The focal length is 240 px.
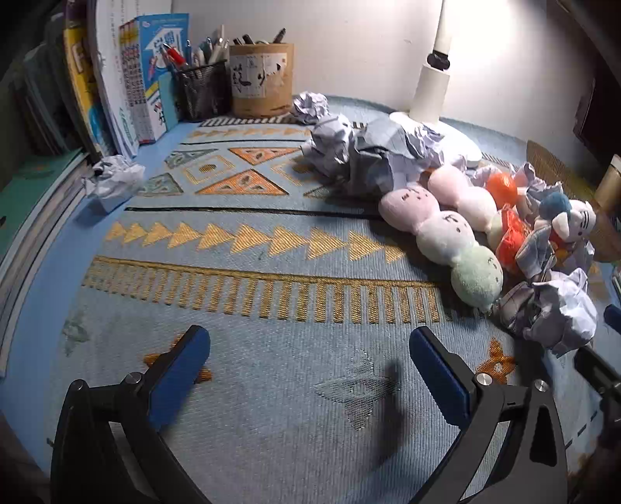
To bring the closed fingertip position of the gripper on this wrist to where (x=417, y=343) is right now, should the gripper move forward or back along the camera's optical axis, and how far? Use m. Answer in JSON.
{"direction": "back", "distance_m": 0.030}

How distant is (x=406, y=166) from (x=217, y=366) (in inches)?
7.13

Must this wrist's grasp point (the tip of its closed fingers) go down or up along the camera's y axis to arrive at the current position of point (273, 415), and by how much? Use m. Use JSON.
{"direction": "down", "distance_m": 0.042}

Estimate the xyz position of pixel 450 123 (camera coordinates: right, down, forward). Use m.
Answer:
(0.276, -0.263, 0.347)

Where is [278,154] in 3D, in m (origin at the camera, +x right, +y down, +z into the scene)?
(-0.031, -0.111, 0.237)

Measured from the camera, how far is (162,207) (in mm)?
183

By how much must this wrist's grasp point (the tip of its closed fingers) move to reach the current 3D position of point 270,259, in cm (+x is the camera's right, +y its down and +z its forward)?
(-2.4, -3.5, 2.4)

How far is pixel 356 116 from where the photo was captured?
0.32m

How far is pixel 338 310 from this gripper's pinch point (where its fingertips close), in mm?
19

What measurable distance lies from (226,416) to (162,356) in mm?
48

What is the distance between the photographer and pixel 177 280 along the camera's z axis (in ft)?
0.46

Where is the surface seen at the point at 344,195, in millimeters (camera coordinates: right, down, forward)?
(31, -54, 198)

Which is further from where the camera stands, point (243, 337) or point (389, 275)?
point (389, 275)

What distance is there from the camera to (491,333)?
123 mm

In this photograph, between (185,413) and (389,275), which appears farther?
(389,275)

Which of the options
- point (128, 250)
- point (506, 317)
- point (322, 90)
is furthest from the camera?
point (322, 90)

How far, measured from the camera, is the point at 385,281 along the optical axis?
148mm

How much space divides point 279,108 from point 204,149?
0.14 meters

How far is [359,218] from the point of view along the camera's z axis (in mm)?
181

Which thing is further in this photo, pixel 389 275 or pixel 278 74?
pixel 278 74

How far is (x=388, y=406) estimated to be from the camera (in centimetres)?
10.1

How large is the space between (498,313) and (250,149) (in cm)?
28.7

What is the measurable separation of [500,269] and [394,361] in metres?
0.10

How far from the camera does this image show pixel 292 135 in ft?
0.88

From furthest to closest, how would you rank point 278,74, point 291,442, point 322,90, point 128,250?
point 322,90 > point 278,74 > point 128,250 > point 291,442

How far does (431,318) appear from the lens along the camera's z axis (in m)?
0.13
